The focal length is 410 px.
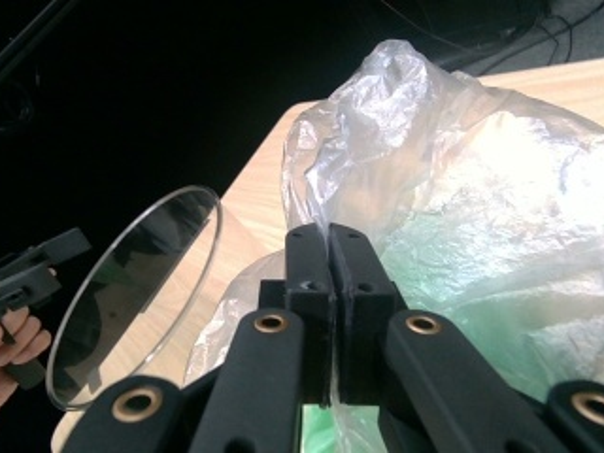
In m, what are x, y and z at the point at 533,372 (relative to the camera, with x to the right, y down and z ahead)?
(0.065, 0.041, 0.118)

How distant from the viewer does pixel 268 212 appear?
0.528 meters

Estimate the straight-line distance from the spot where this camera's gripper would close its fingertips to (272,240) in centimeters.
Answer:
37.2

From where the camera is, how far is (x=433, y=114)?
167 mm

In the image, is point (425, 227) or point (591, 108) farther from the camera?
point (591, 108)

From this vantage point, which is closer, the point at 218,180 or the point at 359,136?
the point at 359,136

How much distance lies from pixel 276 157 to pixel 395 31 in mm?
1179

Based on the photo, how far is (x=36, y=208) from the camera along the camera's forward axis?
0.982 m

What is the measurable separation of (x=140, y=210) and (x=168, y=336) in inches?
39.86

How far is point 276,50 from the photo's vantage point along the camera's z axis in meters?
1.304

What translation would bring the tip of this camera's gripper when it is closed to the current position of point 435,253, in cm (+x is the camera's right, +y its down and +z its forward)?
(4.6, 0.4, 4.0)

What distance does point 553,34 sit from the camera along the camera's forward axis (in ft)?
4.733

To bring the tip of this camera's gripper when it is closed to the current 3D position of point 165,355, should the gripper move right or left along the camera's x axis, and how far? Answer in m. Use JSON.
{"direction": "left", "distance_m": 0.074}

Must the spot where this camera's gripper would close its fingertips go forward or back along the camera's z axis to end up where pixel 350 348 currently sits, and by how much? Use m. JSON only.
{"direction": "back", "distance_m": 0.032}

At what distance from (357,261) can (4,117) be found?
3.610 ft

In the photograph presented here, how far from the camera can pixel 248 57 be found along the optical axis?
4.100 ft

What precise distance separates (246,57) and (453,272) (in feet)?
4.086

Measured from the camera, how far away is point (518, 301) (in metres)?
0.126

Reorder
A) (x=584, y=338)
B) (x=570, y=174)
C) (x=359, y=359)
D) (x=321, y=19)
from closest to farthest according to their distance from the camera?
(x=359, y=359) < (x=584, y=338) < (x=570, y=174) < (x=321, y=19)

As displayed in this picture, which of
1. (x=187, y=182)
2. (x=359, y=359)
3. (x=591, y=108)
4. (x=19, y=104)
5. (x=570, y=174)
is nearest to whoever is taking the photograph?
(x=359, y=359)

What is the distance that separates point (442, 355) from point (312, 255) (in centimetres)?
3.9

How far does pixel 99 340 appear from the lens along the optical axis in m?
0.307

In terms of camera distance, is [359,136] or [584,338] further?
[359,136]

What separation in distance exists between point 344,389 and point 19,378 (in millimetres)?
413

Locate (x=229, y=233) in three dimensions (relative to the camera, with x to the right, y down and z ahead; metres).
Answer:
(-0.044, 0.004, 0.247)

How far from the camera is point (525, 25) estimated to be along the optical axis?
148.4cm

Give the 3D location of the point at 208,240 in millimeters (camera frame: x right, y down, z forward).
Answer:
(-76, 11, 327)
